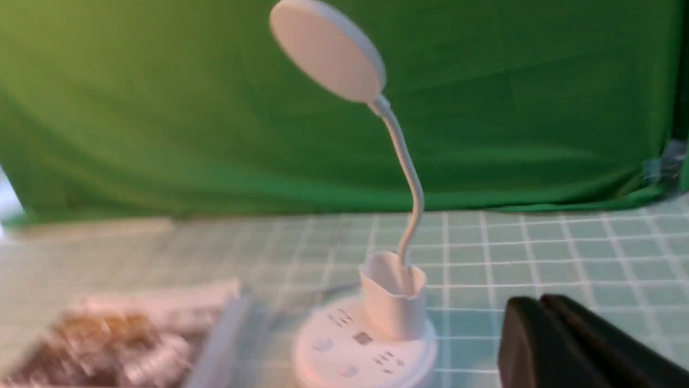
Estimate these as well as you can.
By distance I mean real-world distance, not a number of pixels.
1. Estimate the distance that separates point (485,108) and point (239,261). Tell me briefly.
About 392 mm, straight-line.
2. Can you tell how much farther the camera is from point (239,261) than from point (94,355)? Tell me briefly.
Point (239,261) is 181 mm farther back.
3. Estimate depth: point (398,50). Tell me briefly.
It's 611 mm away.
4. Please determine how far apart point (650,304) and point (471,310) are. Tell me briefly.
Best guess: 168 mm.
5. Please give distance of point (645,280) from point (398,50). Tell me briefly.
Roughly 372 mm.
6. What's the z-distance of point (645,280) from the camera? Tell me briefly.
I'd say 501 mm.
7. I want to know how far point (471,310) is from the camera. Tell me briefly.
520 mm.
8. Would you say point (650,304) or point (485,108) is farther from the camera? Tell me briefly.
Probably point (485,108).
